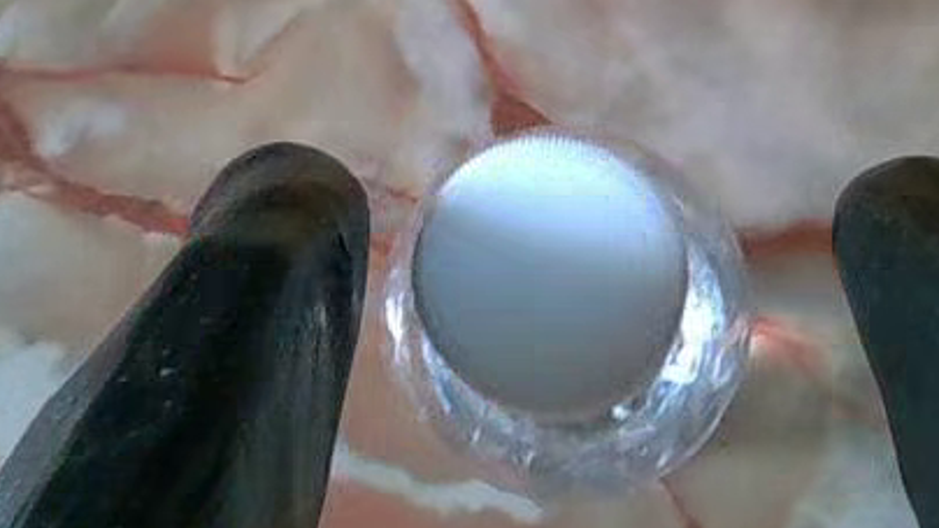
[request] I'm about to grab the white cap located at 547,268. How wide is it?
[reply] 0.030 metres
